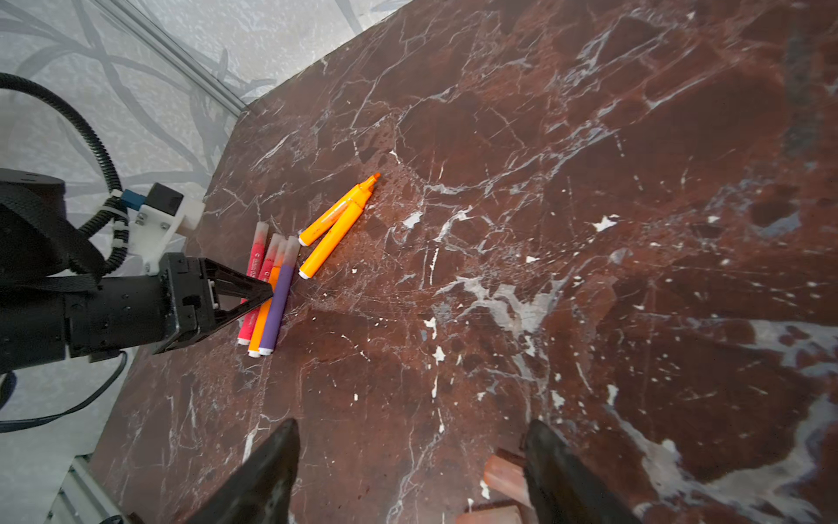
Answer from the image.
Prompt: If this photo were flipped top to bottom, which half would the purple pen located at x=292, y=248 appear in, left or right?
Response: left

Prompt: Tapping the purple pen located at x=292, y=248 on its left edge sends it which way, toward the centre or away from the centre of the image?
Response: toward the centre

